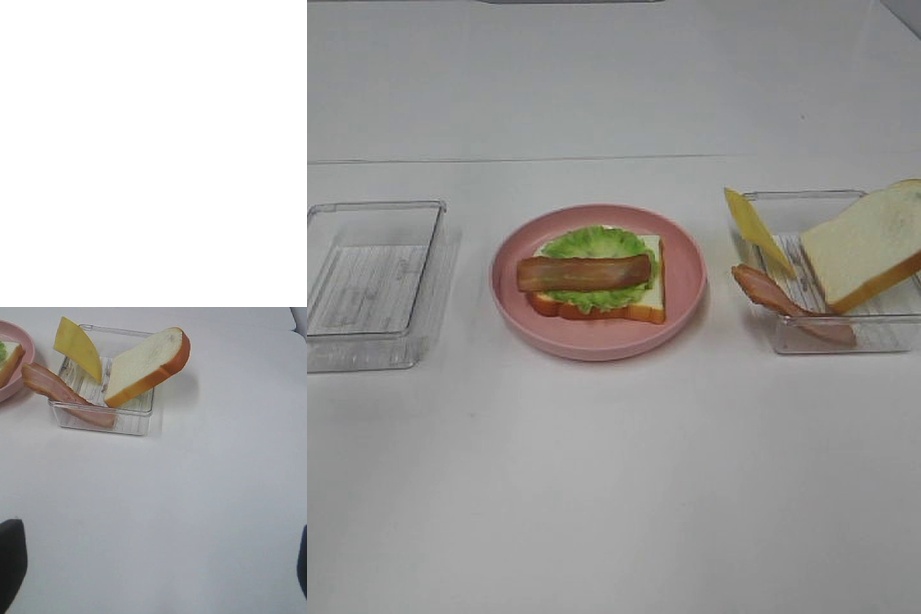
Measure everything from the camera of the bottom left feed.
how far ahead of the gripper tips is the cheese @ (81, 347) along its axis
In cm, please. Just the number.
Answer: 43
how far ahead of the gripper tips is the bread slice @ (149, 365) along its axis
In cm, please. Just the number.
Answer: 36
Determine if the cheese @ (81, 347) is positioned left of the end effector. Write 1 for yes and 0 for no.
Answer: 1
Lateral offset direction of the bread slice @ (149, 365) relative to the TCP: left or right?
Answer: left
